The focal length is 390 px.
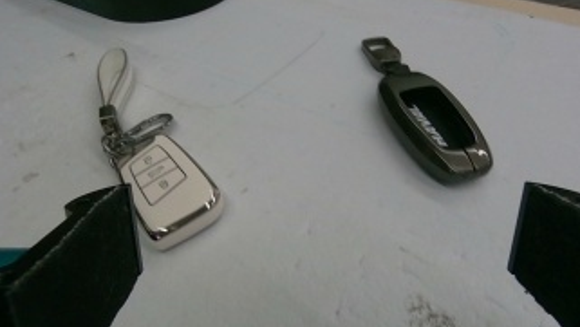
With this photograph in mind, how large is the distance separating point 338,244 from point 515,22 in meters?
0.263

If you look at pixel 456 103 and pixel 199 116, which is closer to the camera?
pixel 456 103

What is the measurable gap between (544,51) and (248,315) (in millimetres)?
281

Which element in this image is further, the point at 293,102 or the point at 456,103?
the point at 293,102

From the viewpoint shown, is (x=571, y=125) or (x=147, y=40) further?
(x=147, y=40)

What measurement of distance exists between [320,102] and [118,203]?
7.52 inches

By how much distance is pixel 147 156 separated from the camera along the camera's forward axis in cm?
20.7

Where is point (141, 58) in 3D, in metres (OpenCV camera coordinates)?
(-0.118, -0.083, 0.313)

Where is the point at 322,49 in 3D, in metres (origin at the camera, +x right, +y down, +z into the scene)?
(0.025, -0.088, 0.308)

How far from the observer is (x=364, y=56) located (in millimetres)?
297

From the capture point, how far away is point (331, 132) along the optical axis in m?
0.237

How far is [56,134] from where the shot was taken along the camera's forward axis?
24.9 cm

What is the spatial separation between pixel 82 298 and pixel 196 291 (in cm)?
10.2

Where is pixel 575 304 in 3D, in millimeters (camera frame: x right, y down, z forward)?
(55, 27, 76)

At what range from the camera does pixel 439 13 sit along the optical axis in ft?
1.128

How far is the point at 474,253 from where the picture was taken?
173mm

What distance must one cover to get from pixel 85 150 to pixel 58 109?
58 mm

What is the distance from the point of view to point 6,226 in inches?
7.71

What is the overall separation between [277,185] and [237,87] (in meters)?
0.098

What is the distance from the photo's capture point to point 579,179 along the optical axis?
201mm

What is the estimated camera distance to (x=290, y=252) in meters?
0.178

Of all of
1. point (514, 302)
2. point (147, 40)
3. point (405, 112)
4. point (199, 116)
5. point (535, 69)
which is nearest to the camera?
point (514, 302)

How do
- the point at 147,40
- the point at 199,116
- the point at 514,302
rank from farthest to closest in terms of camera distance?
the point at 147,40 > the point at 199,116 > the point at 514,302
